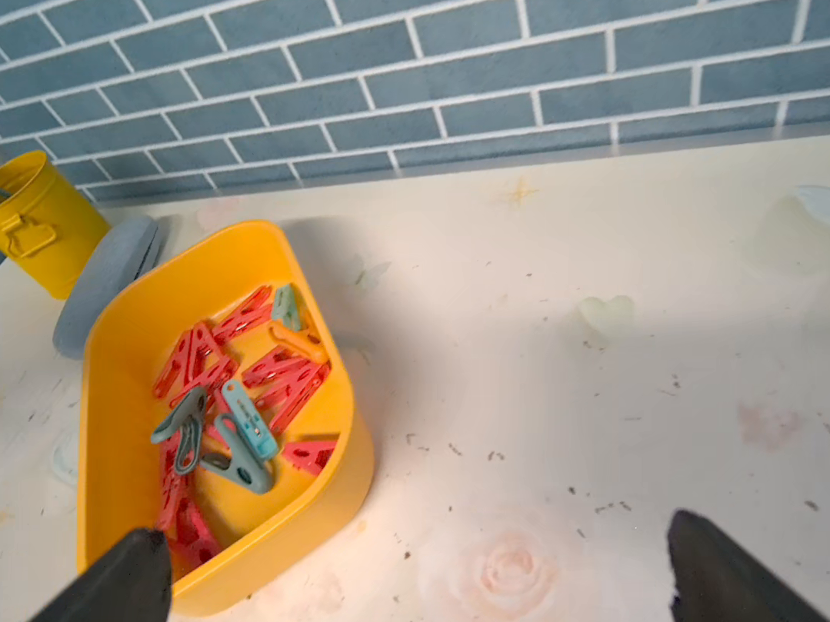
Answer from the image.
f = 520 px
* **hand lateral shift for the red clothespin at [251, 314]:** 130 millimetres left
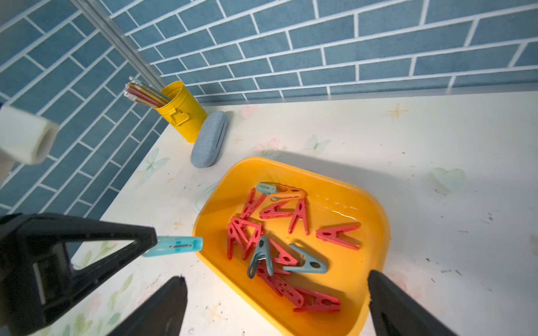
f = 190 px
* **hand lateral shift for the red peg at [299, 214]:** 43 millimetres right
